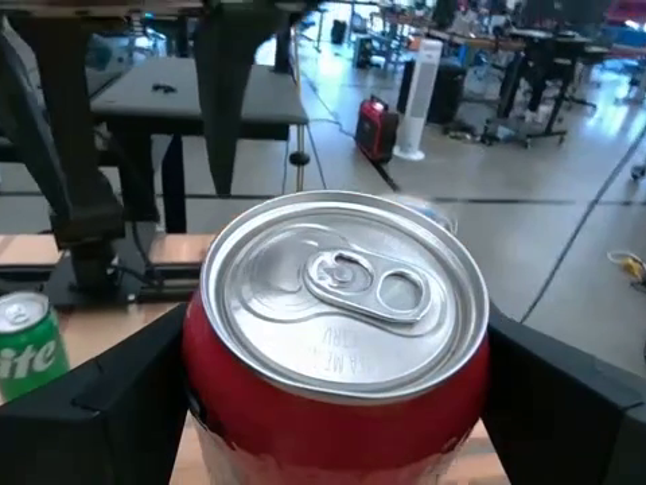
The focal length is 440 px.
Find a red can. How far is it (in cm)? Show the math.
Position in the image: (337, 344)
Opposite edges: (183, 338), (485, 338)
Size in the image = 485 - 183 = 302 px
Real size ≈ 5.6 cm
Distance from the camera = focal length × real size / size in the image = 440 × 5.6 / 302 = 8.2 cm
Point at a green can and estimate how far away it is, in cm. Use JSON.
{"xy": [19, 330], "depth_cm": 38.0}
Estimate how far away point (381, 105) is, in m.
3.451
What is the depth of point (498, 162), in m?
3.741
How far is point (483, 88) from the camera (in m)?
4.804
